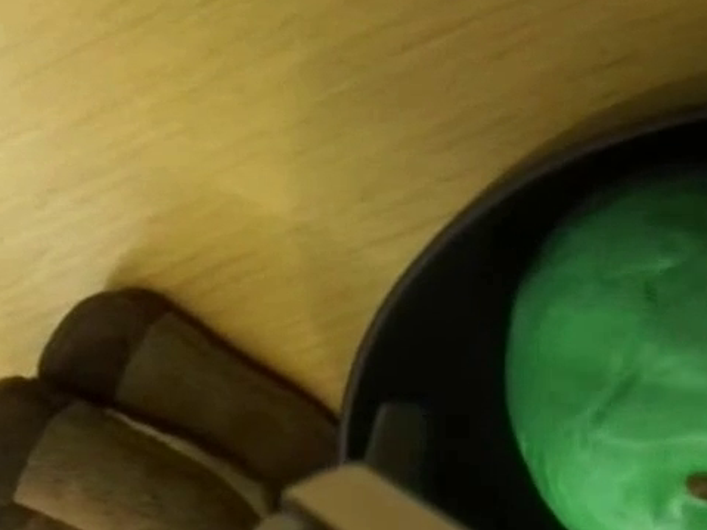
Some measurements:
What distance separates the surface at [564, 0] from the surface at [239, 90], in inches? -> 3.0
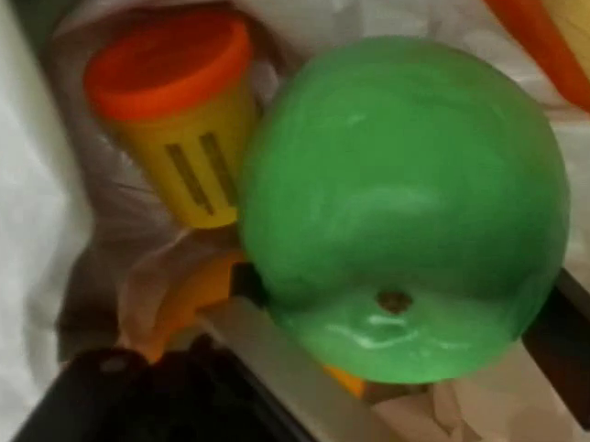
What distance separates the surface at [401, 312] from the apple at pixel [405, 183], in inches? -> 1.0
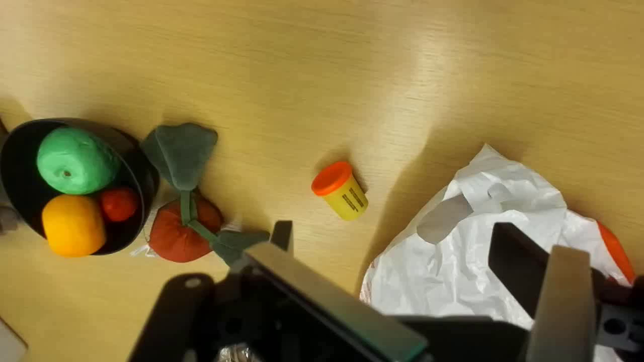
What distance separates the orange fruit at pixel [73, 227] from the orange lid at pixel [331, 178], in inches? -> 11.5
